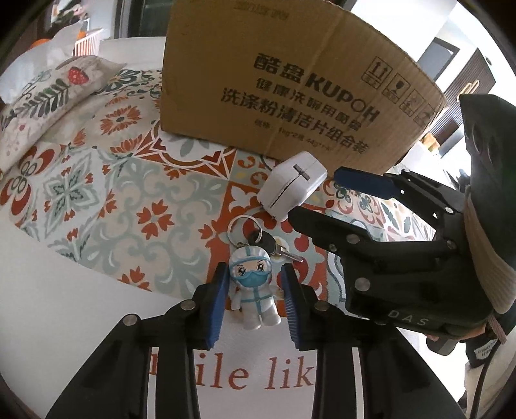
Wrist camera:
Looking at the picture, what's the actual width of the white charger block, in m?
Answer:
0.030 meters
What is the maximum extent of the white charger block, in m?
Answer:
0.056 meters
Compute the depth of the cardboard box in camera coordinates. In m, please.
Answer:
0.118 meters
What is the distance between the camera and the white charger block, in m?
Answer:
0.124 meters
